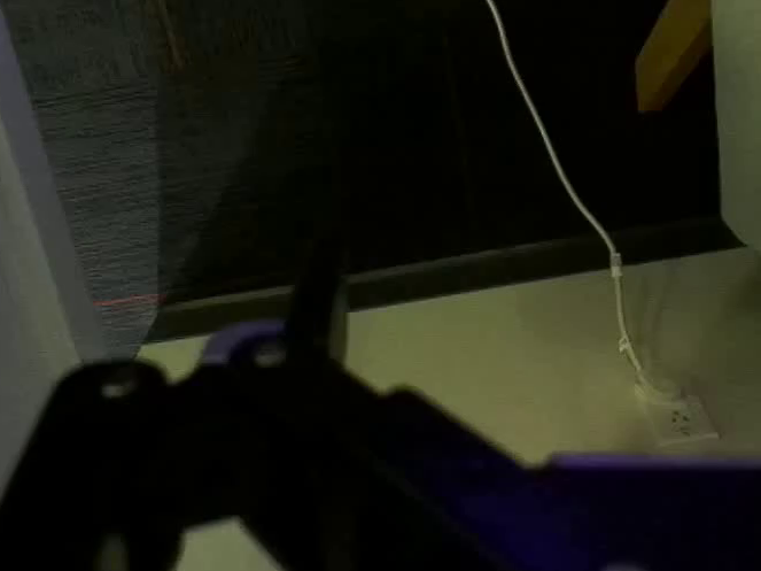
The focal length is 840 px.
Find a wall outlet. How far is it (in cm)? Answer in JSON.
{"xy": [683, 425], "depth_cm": 99.2}
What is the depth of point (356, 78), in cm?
132.9
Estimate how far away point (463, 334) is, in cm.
127.1
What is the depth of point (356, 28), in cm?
129.8
